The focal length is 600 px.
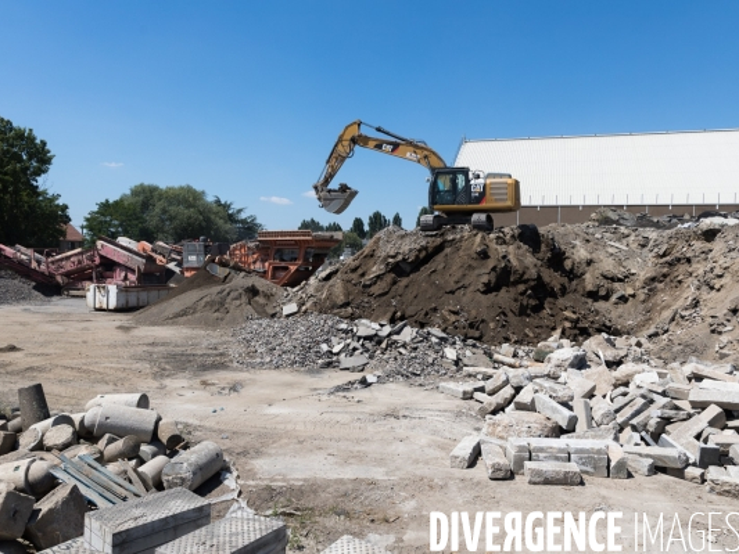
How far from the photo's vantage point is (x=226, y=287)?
19.7 m

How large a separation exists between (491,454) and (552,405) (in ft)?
5.25

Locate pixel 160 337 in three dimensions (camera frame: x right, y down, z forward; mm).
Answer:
(-5643, 1626, 16171)

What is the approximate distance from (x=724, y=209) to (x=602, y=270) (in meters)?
26.5

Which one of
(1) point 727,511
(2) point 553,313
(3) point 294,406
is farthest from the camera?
(2) point 553,313

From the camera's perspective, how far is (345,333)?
13.8 m

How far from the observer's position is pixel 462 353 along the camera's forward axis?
12.8 meters

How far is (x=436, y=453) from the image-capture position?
23.6ft

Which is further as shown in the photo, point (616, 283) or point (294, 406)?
point (616, 283)

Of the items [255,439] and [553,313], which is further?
[553,313]

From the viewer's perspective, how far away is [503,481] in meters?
6.24

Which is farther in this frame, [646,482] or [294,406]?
[294,406]

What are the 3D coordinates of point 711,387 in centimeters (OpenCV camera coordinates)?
(449, 145, 781)

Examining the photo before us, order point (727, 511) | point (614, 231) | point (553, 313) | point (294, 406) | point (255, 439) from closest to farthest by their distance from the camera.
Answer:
1. point (727, 511)
2. point (255, 439)
3. point (294, 406)
4. point (553, 313)
5. point (614, 231)

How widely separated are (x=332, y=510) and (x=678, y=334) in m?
10.3

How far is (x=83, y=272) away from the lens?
27027 mm

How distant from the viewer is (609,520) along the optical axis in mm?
5369

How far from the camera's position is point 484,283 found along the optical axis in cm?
1520

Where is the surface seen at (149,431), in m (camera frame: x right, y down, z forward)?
(-2.41, 1.69, 6.57)

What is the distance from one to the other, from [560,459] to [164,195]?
63.2 m

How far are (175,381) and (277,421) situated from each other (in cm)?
348

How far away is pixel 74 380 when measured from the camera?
1101 cm

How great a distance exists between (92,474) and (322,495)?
84.7 inches
